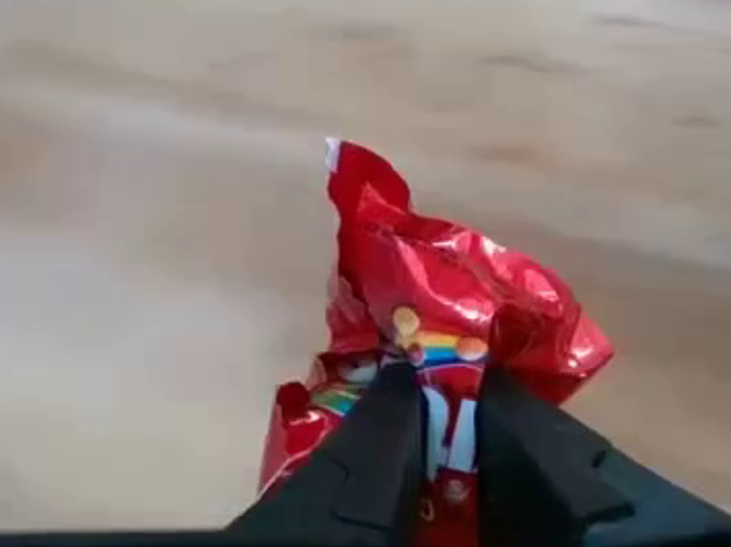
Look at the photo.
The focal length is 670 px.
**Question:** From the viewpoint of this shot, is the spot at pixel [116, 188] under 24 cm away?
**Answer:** yep

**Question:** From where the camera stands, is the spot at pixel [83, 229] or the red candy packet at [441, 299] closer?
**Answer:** the red candy packet at [441, 299]

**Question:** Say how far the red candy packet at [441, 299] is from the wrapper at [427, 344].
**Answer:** 0.7 cm

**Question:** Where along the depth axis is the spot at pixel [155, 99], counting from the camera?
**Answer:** 17.5 cm

